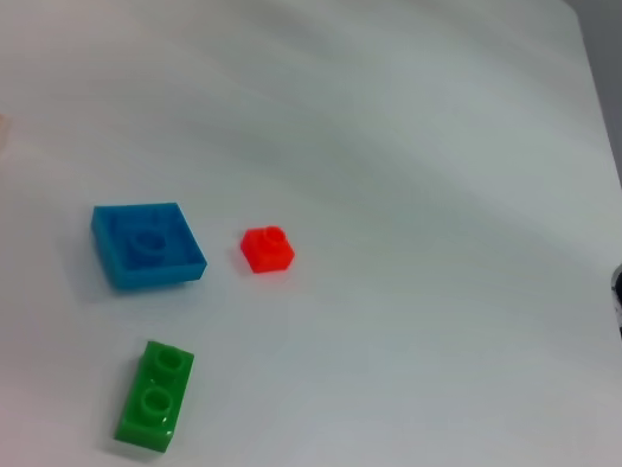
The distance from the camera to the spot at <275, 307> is 274 mm.
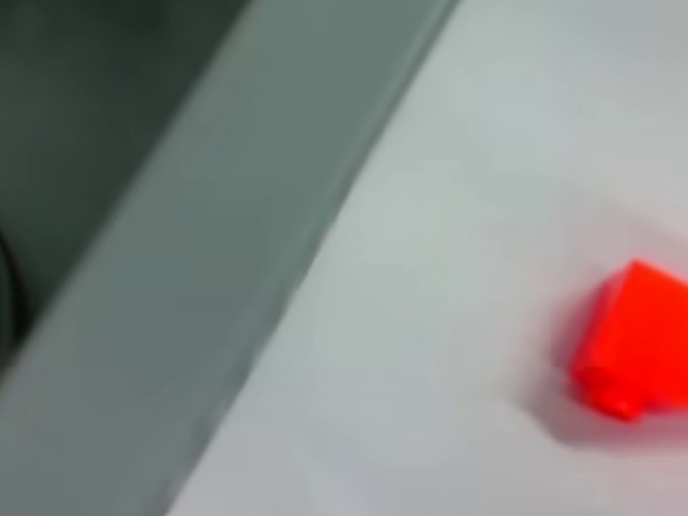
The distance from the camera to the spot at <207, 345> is 74 mm.
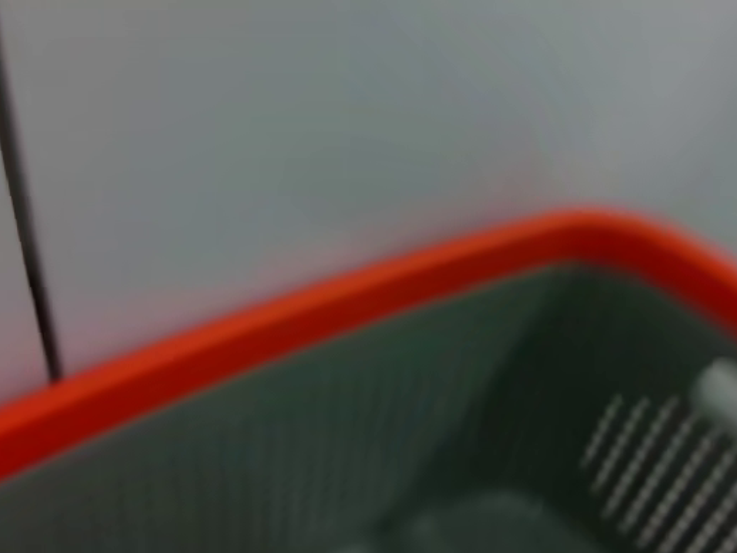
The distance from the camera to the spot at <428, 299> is 334 mm.
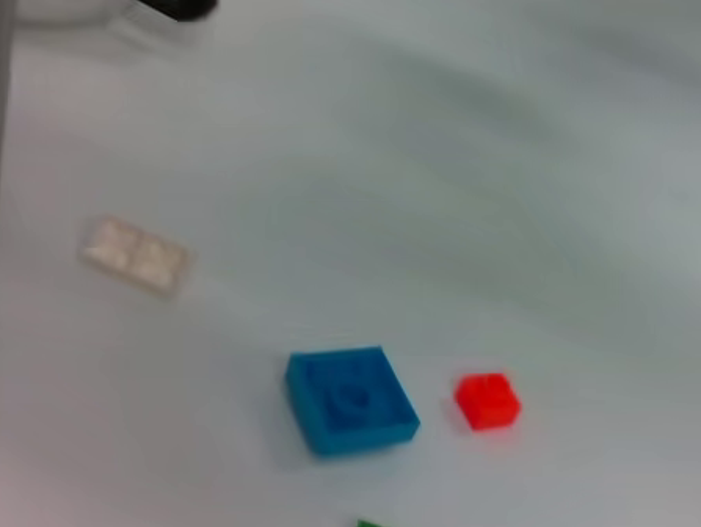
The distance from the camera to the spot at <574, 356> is 348 mm.
